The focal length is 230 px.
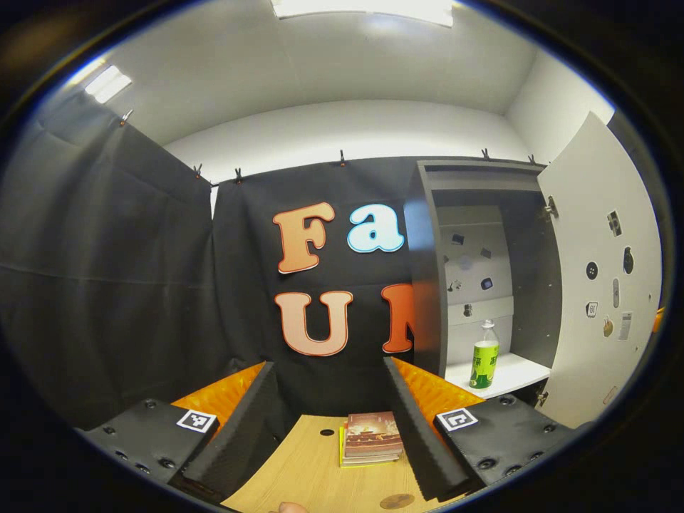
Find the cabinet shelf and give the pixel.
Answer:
[511,372]

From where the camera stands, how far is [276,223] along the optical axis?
3.302 ft

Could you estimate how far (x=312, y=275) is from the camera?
94.4 centimetres

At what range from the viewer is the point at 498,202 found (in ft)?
2.134

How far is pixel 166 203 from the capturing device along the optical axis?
663mm

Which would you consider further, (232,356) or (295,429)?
(232,356)

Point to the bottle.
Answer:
(484, 355)

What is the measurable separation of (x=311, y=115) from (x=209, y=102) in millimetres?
1013

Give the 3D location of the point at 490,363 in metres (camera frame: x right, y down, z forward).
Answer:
(0.360, 0.284, 0.401)

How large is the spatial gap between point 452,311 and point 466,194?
0.414m

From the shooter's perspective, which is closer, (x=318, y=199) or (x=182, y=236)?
(x=182, y=236)

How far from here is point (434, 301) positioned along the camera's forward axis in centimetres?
46.1

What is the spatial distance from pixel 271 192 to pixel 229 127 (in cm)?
136.9

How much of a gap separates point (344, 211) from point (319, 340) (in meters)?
0.640

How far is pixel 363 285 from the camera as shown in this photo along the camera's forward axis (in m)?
0.903

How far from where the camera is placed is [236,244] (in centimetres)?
99.3

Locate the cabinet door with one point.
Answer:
[600, 285]

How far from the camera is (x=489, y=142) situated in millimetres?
1274

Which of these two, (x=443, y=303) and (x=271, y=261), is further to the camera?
(x=271, y=261)

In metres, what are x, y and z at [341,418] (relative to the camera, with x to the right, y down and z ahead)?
(0.014, 0.837, 0.791)
